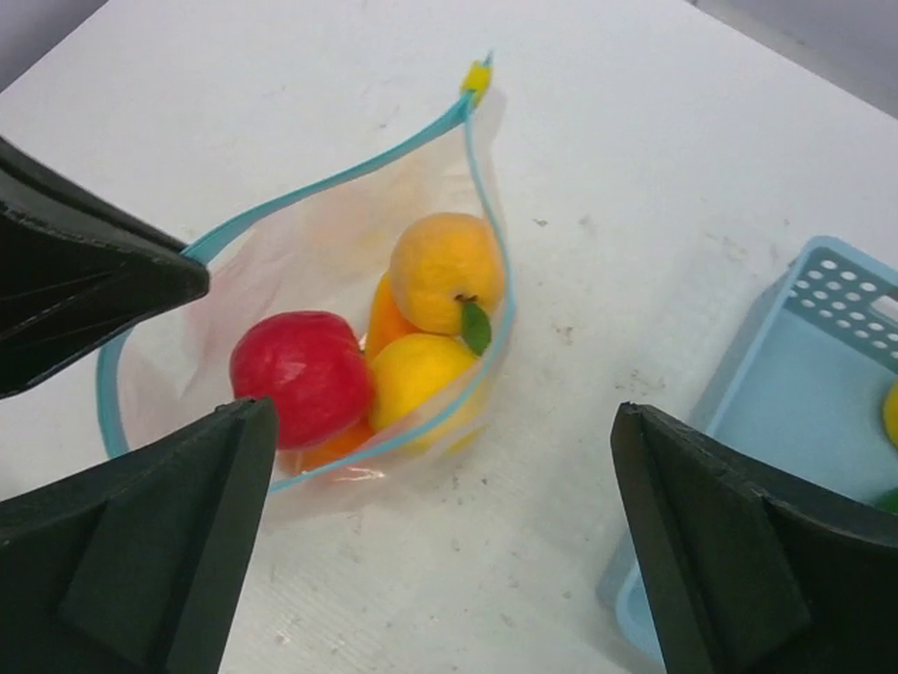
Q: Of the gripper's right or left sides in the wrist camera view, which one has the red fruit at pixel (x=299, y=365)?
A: left
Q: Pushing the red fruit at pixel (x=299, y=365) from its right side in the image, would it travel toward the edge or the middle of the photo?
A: the edge
